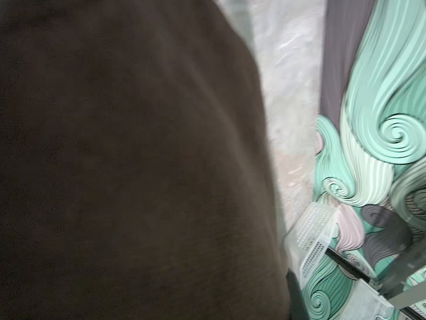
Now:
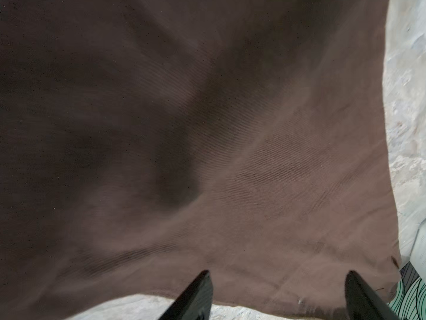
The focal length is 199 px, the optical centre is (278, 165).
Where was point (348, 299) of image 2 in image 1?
on the gripper
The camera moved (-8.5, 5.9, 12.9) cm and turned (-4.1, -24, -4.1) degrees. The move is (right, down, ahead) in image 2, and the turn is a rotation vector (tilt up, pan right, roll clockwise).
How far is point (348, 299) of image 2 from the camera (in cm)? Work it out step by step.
In image 1: it moves with the camera, so can't triangulate
Depth ≈ 9.0 cm
